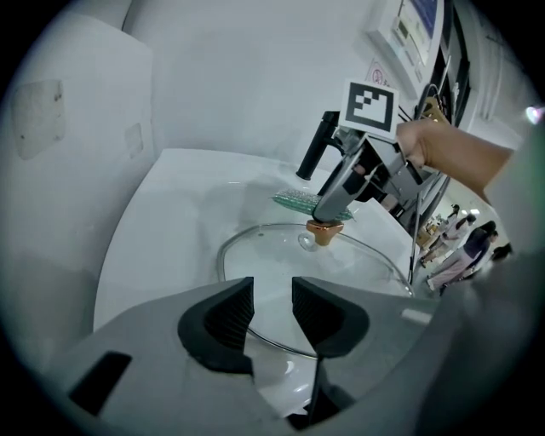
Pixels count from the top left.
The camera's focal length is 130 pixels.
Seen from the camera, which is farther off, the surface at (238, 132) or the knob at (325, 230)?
surface at (238, 132)
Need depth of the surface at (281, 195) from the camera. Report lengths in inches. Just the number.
7.5
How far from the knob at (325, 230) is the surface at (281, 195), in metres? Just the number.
0.081
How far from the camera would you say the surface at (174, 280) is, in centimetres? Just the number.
9.2
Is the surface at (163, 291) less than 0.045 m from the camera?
No
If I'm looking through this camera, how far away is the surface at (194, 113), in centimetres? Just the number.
22.2
